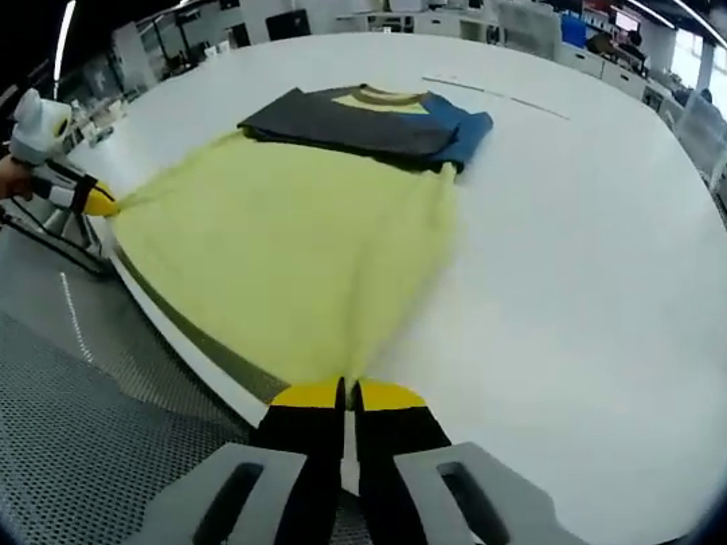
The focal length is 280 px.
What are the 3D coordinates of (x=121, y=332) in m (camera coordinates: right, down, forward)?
(-0.233, 0.064, 0.198)

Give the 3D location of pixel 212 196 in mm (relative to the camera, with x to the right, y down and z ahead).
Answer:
(-164, -81, 272)

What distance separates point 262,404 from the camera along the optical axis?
6.03 inches

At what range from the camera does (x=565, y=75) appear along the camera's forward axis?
0.516 meters

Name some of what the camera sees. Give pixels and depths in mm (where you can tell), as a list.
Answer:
- yellow cloth (288, 240): 221 mm
- grey perforated floor mat (71, 427)

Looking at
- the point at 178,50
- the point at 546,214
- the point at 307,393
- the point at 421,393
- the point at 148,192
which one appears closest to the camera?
the point at 307,393

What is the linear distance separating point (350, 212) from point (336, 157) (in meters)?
0.100

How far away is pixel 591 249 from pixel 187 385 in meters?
0.360

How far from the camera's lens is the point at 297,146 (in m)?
0.321

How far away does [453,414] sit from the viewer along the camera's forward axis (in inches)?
5.87

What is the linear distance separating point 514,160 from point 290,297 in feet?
0.929

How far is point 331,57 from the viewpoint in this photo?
614 millimetres

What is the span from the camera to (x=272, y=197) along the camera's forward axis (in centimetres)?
25.8

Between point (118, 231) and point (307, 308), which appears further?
point (118, 231)

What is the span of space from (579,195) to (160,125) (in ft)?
2.787

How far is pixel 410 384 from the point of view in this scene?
16.3 centimetres

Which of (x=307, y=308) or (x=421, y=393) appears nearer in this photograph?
(x=421, y=393)

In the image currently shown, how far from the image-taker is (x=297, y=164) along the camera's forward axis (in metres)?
0.294
